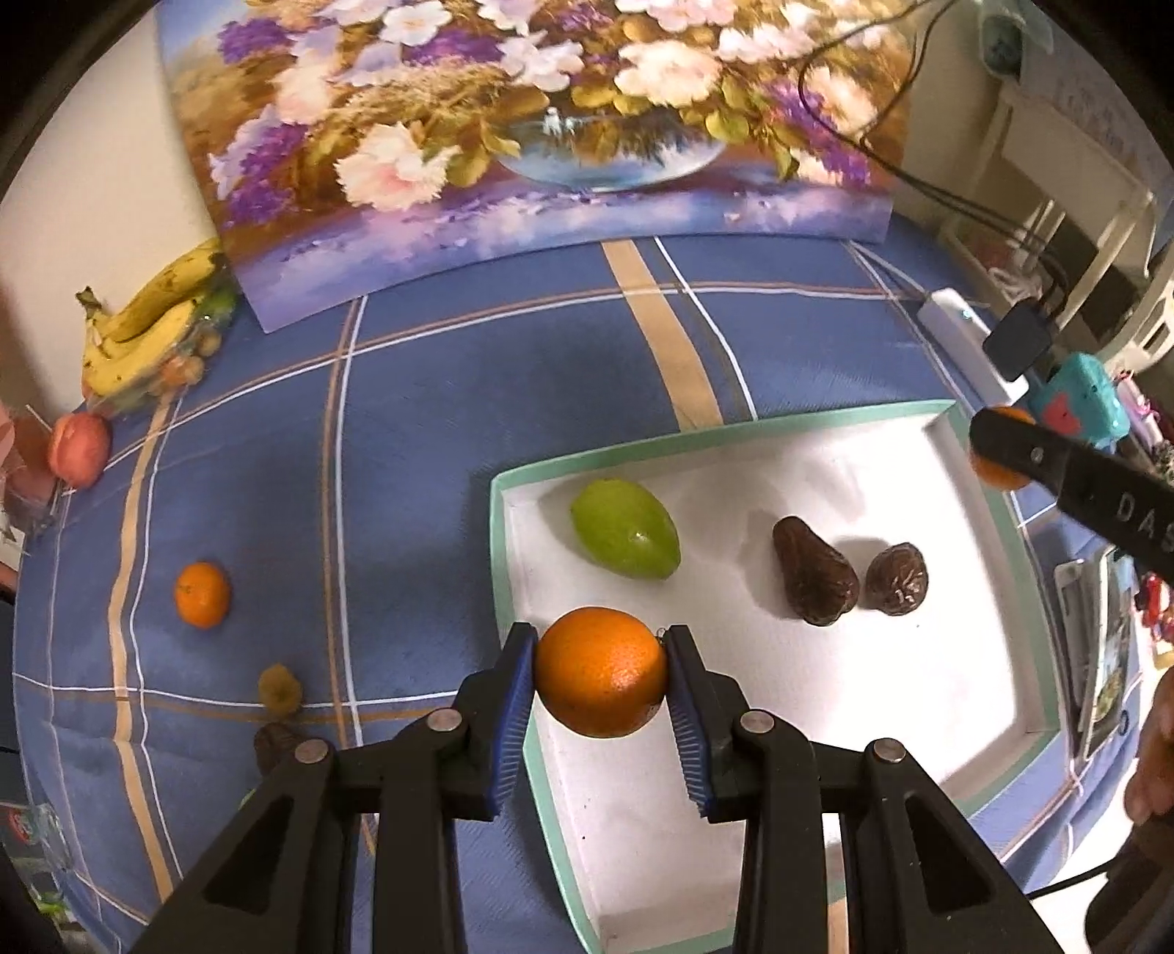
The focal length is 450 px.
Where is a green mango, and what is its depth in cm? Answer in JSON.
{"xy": [625, 528], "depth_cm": 18.4}
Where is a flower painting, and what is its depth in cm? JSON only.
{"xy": [467, 150], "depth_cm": 22.6}
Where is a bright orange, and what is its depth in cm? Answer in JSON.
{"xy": [601, 667], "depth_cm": 9.9}
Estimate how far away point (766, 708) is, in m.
0.184
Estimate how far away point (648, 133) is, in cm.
23.8
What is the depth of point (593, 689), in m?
0.098
